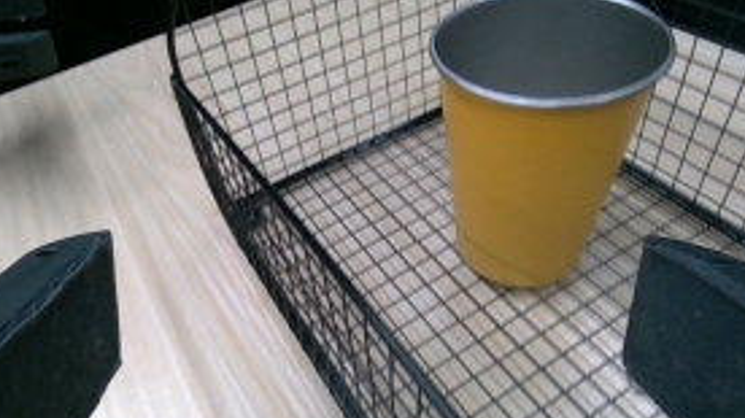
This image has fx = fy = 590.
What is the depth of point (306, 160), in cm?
38.2
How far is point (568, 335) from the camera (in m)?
0.260
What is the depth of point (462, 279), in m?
0.293
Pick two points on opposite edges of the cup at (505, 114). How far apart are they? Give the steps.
Physical size ≈ 7.3 cm
Endpoints: (441, 84), (617, 167)
Size in the image = sqrt((617 - 441)^2 + (167 - 84)^2) = 195 px
